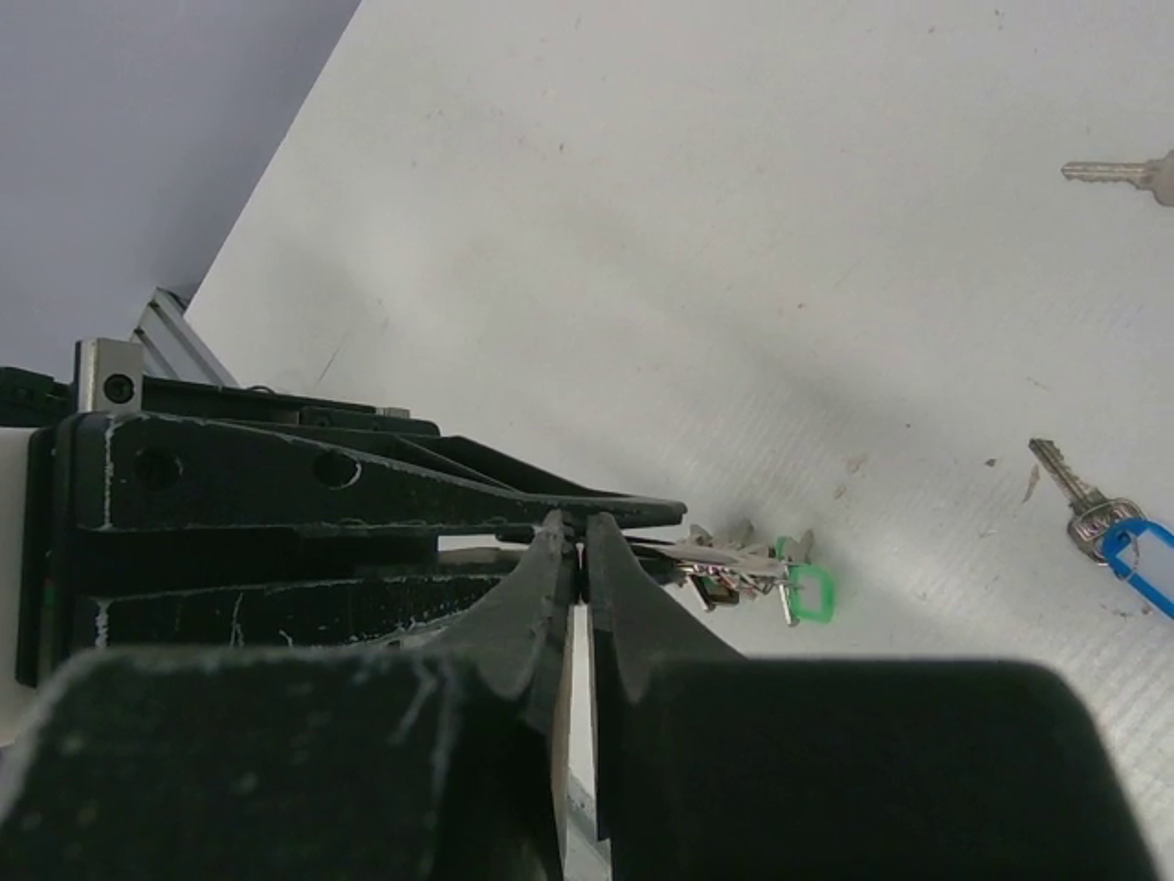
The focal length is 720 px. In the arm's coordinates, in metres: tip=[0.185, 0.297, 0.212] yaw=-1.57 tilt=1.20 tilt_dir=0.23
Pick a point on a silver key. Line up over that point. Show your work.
Silver key: pixel (1094, 512)
Spot straight below the gripper: (809, 582)
Error right in the picture ≈ 0.107 m
Error up in the picture ≈ 0.023 m
Picture right, in the arm's axes = (cos(yaw), sin(yaw)) = (cos(-1.57), sin(-1.57)) = (0.001, -1.000)
Picture up, in the arm's axes = (-sin(yaw), cos(yaw)) = (1.000, 0.001)
Move = error right × picture right + error up × picture up = 0.107 × (0.001, -1.000) + 0.023 × (1.000, 0.001) = (0.023, -0.107) m
Goal = tip + move = (0.185, 0.297) + (0.023, -0.107) = (0.208, 0.190) m
Length of the move = √(0.023² + (-0.107)²) = 0.109 m
Lined up already (within 0.02 m)? 0.109 ≥ 0.02, so no
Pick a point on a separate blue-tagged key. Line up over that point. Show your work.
Separate blue-tagged key: pixel (1140, 546)
Spot straight below the gripper: (809, 582)
Error right in the picture ≈ 0.119 m
Error up in the picture ≈ 0.010 m
Picture right, in the arm's axes = (cos(yaw), sin(yaw)) = (cos(-1.57), sin(-1.57)) = (0.001, -1.000)
Picture up, in the arm's axes = (-sin(yaw), cos(yaw)) = (1.000, 0.001)
Move = error right × picture right + error up × picture up = 0.119 × (0.001, -1.000) + 0.010 × (1.000, 0.001) = (0.010, -0.119) m
Goal = tip + move = (0.185, 0.297) + (0.010, -0.119) = (0.195, 0.178) m
Length of the move = √(0.010² + (-0.119)²) = 0.119 m
Lined up already (within 0.02 m)? 0.119 ≥ 0.02, so no
